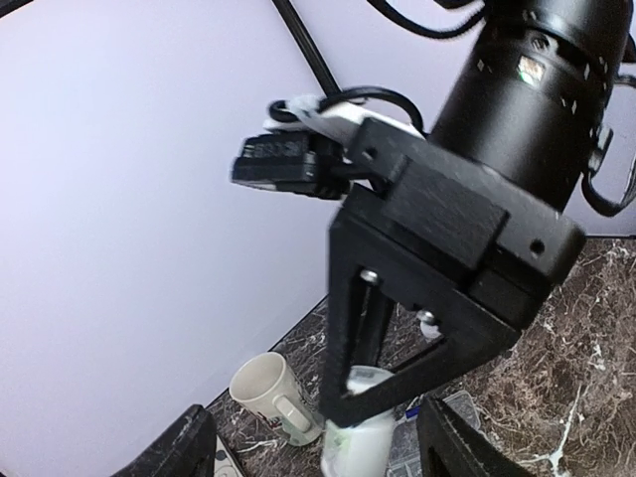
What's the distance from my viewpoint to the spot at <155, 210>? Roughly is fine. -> It's roughly 0.62 m from the lens.
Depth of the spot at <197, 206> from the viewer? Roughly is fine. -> About 0.67 m from the camera.
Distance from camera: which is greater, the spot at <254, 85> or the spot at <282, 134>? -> The spot at <254, 85> lies farther out.
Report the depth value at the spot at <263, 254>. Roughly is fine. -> 0.75 m from the camera.
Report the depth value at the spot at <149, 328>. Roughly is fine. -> The camera is 0.61 m from the spot at <149, 328>.
